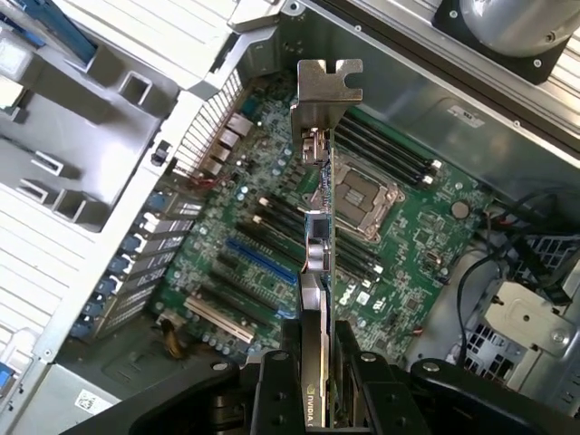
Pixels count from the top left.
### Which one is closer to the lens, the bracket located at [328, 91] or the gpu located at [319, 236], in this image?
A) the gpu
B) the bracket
B

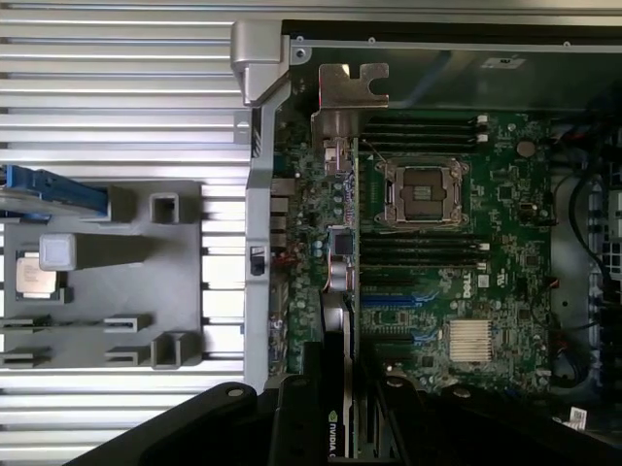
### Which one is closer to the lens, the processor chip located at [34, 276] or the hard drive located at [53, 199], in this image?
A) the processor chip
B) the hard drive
B

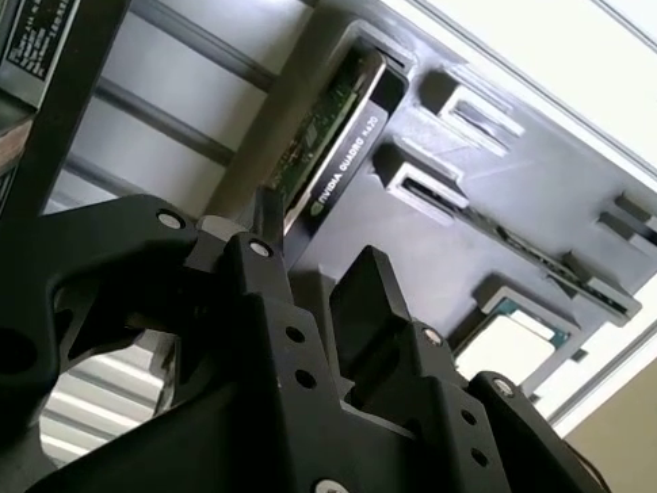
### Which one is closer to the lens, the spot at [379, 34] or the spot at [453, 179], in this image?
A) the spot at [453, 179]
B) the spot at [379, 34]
B

